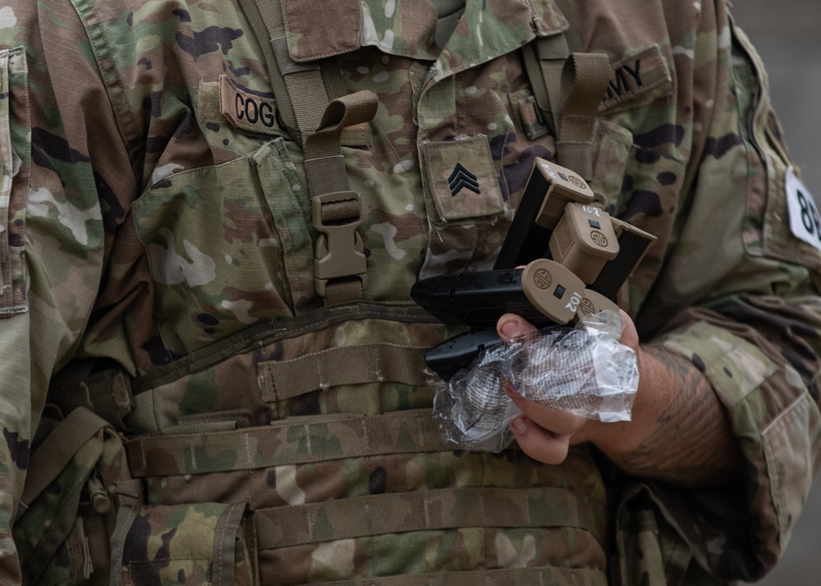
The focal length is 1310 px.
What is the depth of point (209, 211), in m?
0.863
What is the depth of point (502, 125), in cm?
91.8
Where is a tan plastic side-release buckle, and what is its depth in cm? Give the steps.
Pixel: (337, 238)
Edge pixels: (324, 295), (337, 191)
Size in the image = √((337 − 324)² + (295 − 191)²) = 105 px
Real size ≈ 6.9 cm
Distance from the camera = focal length × real size ÷ size in the image = 1310 × 6.9 ÷ 105 = 86.1 cm
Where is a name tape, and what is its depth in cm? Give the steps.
Pixel: (248, 108)
Edge pixels: (219, 89), (283, 133)
Size in the image = √((283 − 219)² + (133 − 89)²) = 78 px
Real size ≈ 5.1 cm
Distance from the camera = focal length × real size ÷ size in the image = 1310 × 5.1 ÷ 78 = 85.7 cm
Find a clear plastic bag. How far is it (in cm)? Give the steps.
Pixel: (542, 380)
Edge pixels: (433, 414), (634, 352)
Size in the image = √((634 − 433)² + (414 − 352)²) = 210 px
Real size ≈ 12.9 cm
Distance from the camera = focal length × real size ÷ size in the image = 1310 × 12.9 ÷ 210 = 80.5 cm
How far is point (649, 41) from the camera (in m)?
0.966
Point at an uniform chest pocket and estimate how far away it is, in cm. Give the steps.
Pixel: (226, 247)
Edge pixels: (168, 347), (285, 142)
Size in the image = √((285 − 168)² + (347 − 142)²) = 236 px
Real size ≈ 15.6 cm
Distance from the camera = focal length × real size ÷ size in the image = 1310 × 15.6 ÷ 236 = 86.6 cm
